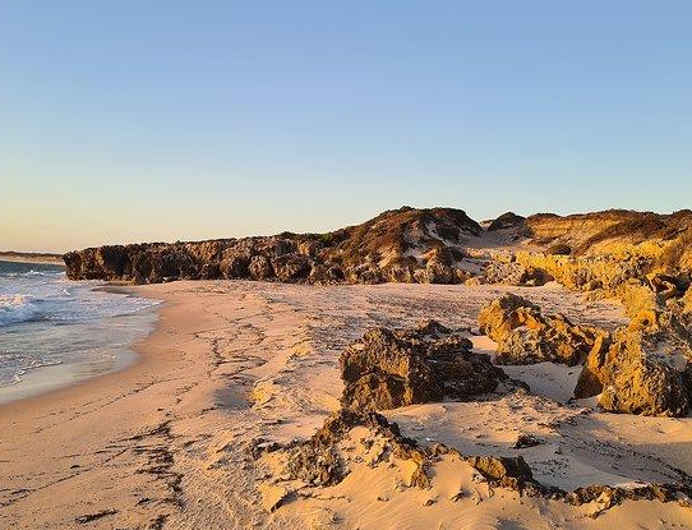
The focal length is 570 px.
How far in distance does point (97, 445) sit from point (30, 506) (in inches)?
60.5

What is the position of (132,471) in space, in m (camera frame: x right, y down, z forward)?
(-2.09, 2.02, 5.33)

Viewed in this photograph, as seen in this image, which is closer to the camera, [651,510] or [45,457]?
[651,510]

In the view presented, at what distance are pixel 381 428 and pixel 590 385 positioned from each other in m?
3.36

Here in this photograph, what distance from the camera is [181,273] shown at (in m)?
45.2

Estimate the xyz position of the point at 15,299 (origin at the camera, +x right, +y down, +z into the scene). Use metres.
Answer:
(-13.41, 1.40, 22.25)

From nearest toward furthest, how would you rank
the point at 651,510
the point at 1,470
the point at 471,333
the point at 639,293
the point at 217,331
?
1. the point at 651,510
2. the point at 1,470
3. the point at 639,293
4. the point at 471,333
5. the point at 217,331

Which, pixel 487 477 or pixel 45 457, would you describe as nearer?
pixel 487 477

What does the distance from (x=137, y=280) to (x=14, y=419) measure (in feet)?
128

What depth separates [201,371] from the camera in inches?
396

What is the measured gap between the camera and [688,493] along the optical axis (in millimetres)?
4194

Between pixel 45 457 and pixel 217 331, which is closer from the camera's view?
pixel 45 457

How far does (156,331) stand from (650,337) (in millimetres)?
12817

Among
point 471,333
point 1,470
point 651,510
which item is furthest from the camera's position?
point 471,333

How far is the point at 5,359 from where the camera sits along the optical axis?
11320 millimetres

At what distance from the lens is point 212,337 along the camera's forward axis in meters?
14.2

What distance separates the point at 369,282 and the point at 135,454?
1059 inches

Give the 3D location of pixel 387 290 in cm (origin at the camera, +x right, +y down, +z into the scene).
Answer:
(185, 119, 2593)

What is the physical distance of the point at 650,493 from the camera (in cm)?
407

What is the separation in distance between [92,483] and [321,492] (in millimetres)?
2210

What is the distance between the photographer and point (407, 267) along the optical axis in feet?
106

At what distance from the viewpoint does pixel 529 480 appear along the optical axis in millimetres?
4157

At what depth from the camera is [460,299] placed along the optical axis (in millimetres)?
22015
